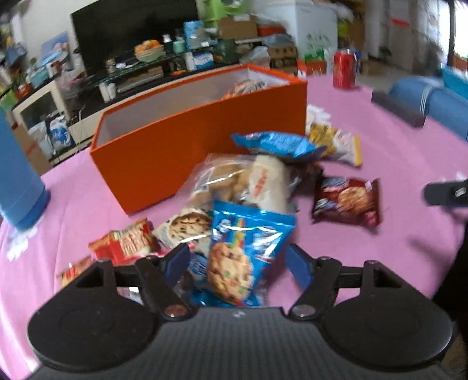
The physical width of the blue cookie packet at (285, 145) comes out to 2.4 cm.
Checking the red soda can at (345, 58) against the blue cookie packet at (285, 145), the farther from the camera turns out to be the red soda can.
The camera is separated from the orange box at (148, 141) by 21.7 cm.
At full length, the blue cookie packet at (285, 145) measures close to 9.5 cm.
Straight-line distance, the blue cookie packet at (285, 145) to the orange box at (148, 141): 14.4 cm.
